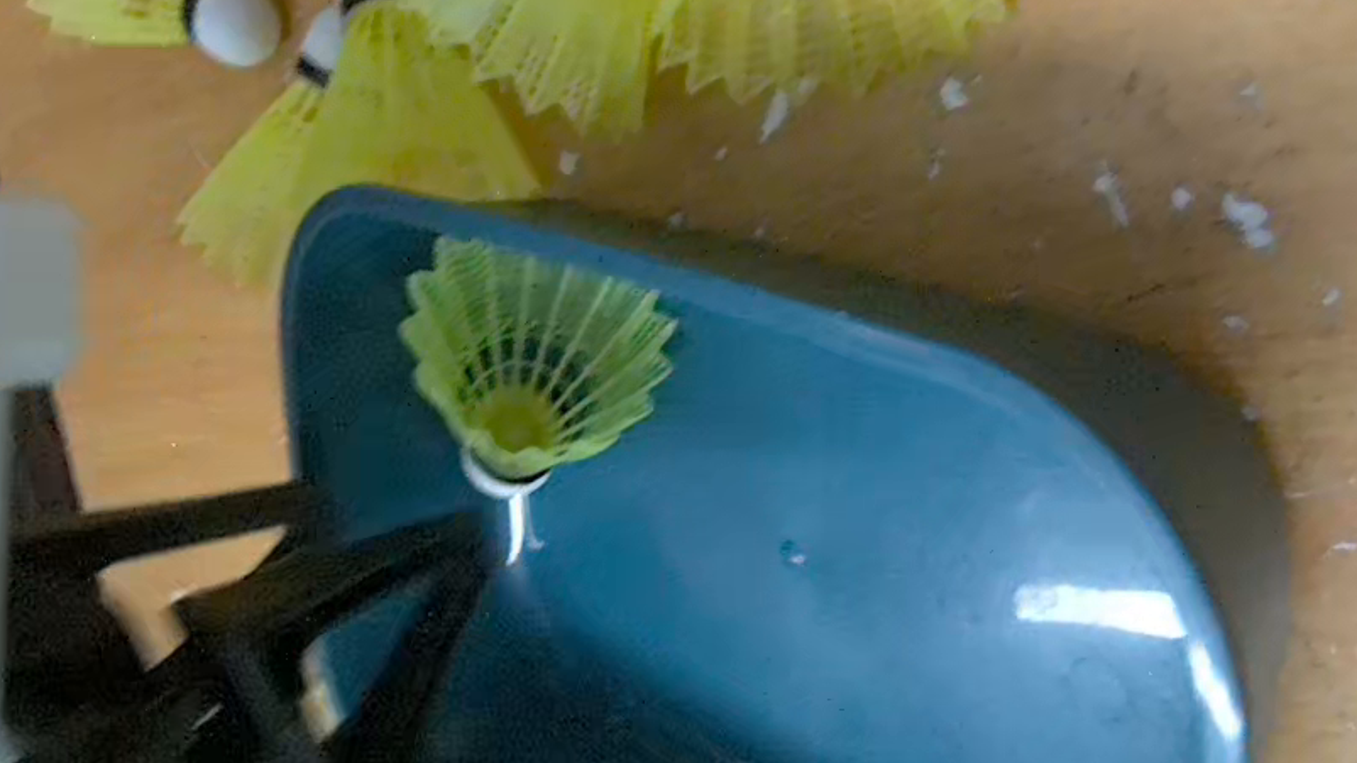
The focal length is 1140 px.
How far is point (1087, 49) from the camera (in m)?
0.20
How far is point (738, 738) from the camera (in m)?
0.30
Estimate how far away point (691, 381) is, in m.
0.28
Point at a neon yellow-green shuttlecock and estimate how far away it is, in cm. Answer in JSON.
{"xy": [537, 345], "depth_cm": 28.0}
